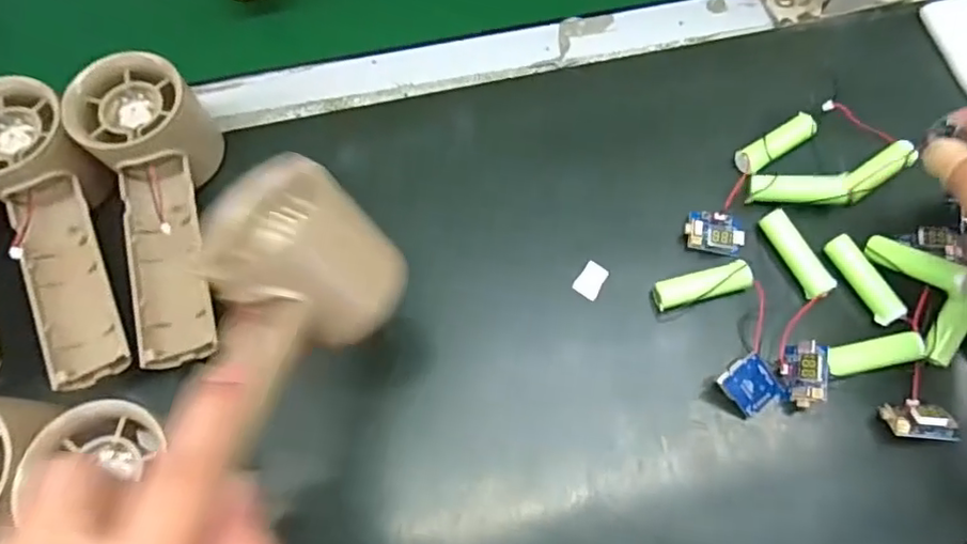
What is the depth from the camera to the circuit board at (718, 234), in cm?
35.2
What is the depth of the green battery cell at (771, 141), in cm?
37.1
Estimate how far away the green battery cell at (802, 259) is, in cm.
34.6
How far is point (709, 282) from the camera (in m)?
0.330
